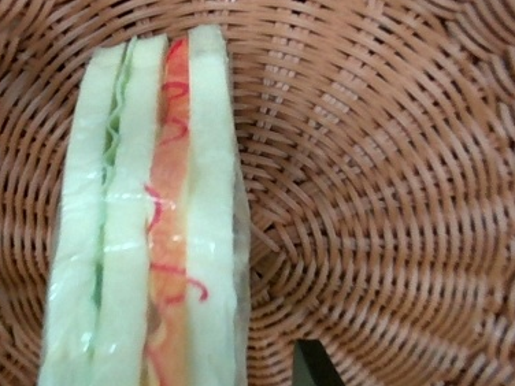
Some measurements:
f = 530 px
Lining up the fingers on the sandwich @ (149, 278) means moving them 0.4cm to the right and 3.1cm up.
